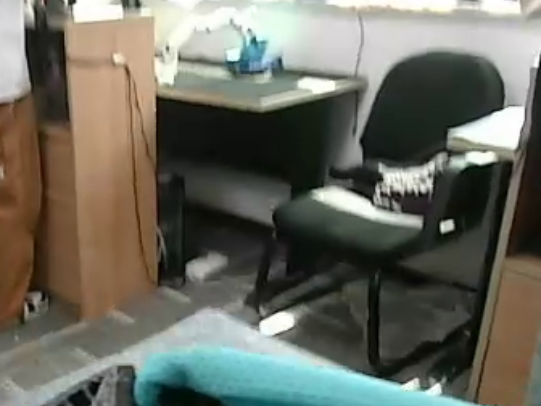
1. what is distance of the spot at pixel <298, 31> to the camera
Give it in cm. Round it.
Roughly 270 cm.
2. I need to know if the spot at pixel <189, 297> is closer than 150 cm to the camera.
no
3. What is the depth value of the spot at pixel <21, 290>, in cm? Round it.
Approximately 225 cm.
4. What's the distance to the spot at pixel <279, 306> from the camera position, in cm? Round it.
I'd estimate 245 cm.
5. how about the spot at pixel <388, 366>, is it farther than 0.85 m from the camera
yes
